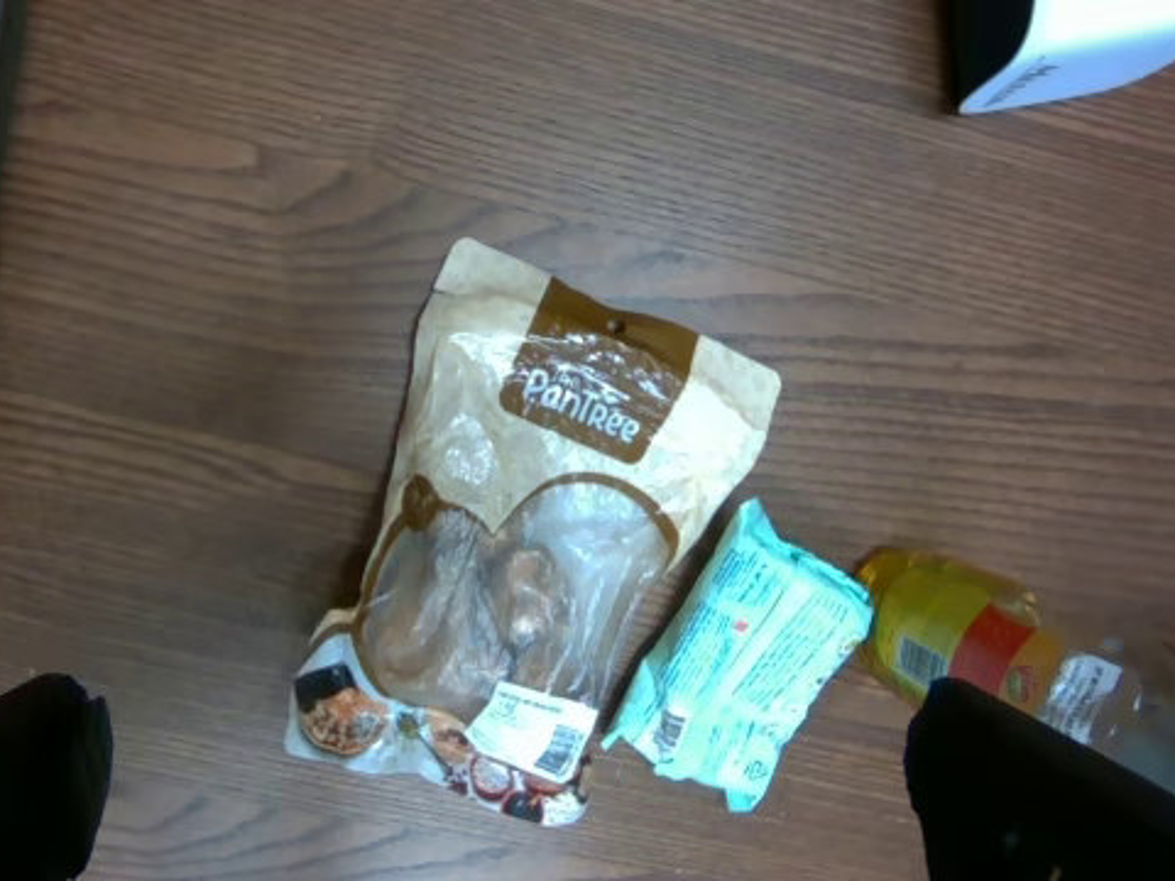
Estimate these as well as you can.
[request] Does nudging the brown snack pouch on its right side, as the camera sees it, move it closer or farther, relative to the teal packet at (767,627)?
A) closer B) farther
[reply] B) farther
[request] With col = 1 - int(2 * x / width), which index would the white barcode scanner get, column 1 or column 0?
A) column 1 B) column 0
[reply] B) column 0
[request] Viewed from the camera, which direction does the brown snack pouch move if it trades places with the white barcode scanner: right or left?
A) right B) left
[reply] A) right
